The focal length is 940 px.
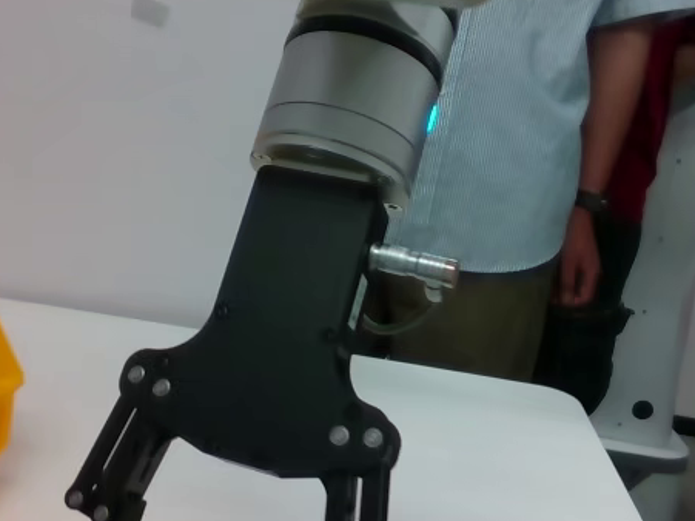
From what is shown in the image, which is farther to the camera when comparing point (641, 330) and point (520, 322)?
point (641, 330)

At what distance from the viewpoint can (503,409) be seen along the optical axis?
2.391ft

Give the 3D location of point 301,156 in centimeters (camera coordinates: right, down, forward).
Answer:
(-1.5, -3.4, 30.9)

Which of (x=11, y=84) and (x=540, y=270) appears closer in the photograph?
(x=11, y=84)

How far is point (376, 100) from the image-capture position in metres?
0.307

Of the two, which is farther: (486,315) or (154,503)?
(486,315)

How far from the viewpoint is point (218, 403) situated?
286 mm

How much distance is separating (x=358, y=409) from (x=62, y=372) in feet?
1.433

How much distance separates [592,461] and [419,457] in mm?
127

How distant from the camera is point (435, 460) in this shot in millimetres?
616

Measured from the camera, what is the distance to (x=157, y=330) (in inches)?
31.00

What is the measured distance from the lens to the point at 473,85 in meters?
1.090

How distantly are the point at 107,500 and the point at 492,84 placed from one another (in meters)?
0.880

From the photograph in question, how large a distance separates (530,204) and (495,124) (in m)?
0.114

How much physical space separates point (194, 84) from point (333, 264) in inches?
20.61

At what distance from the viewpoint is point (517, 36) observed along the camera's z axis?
108.5 centimetres

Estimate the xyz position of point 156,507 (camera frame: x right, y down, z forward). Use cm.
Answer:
(-10.2, 13.2, 50.2)

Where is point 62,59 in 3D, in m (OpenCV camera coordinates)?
(-0.238, -0.169, 0.781)

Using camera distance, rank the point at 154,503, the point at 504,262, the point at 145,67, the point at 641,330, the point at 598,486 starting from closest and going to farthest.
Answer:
the point at 154,503 → the point at 598,486 → the point at 145,67 → the point at 504,262 → the point at 641,330

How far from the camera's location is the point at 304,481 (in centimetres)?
55.8

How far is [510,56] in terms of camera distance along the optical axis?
3.569 ft

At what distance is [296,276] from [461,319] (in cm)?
88.2

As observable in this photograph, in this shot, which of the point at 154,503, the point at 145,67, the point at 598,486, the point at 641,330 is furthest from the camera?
the point at 641,330
